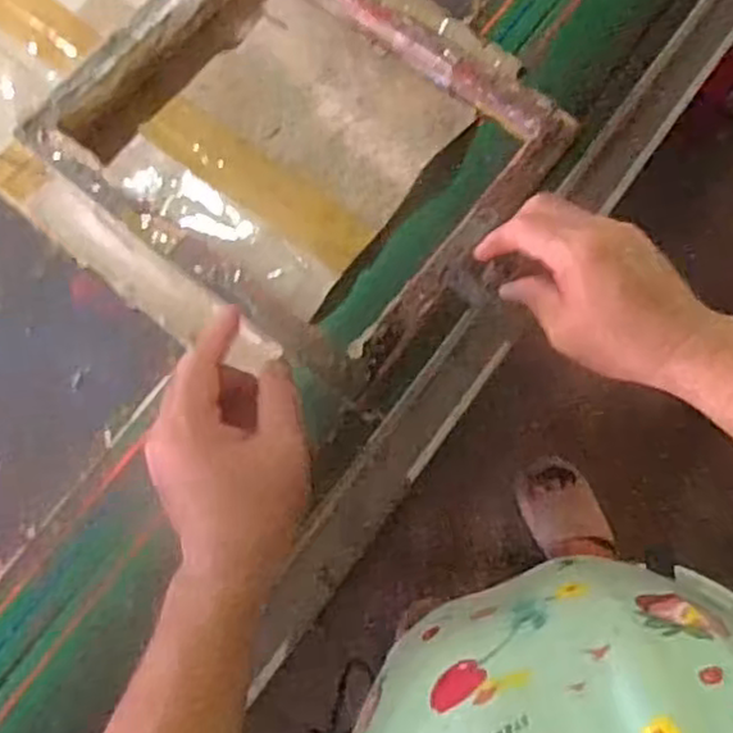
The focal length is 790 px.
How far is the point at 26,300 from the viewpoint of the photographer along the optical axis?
617mm

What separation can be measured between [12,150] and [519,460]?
1081mm

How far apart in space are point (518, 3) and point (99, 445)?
19.06 inches

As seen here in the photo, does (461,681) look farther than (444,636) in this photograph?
No

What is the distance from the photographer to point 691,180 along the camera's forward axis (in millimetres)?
1806

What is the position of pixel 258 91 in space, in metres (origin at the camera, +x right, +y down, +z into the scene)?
(-0.087, -0.226, 0.631)

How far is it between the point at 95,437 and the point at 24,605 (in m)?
0.118

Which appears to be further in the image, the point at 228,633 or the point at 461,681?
the point at 228,633

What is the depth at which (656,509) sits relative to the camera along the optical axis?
145.4 cm

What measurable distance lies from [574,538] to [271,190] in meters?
1.019

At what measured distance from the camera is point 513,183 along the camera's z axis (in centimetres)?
56.5

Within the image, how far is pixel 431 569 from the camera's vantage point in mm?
1452

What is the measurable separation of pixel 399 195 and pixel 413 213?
0.75 inches

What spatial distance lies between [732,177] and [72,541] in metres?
1.668

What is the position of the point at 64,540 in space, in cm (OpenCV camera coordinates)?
(-20.7, 11.7, 57.6)

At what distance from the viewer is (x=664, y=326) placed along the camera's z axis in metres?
0.443

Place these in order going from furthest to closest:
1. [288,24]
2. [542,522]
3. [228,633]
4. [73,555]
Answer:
[542,522], [288,24], [73,555], [228,633]

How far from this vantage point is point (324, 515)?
58.1cm

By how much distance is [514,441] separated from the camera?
149.0cm

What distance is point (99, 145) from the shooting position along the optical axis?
2.041 feet

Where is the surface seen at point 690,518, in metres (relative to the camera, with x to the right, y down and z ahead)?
(0.590, 0.270, 1.431)

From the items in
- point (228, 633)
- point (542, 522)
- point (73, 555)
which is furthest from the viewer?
point (542, 522)

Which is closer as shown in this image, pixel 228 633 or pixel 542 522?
pixel 228 633
